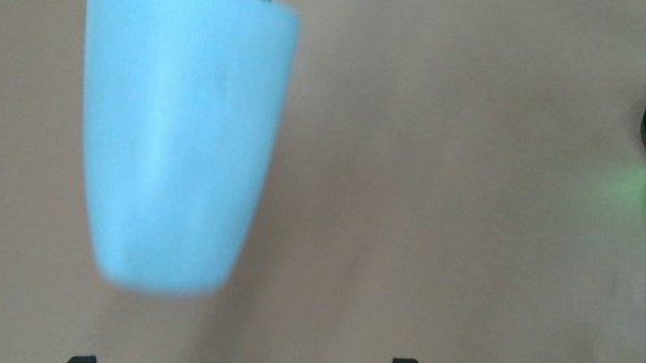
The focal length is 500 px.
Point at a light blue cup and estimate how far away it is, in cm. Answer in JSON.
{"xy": [190, 53], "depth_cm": 14.1}
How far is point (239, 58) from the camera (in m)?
0.146
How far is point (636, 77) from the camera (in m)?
0.702
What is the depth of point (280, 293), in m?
0.598
